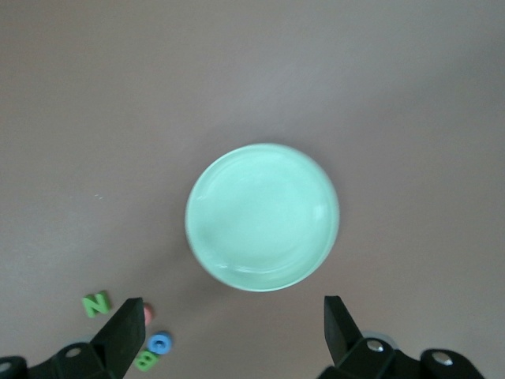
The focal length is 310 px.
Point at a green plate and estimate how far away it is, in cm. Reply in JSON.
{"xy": [262, 208], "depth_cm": 42.0}
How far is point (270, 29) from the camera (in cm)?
38.8
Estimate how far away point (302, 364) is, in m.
0.462
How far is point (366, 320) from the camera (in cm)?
45.4
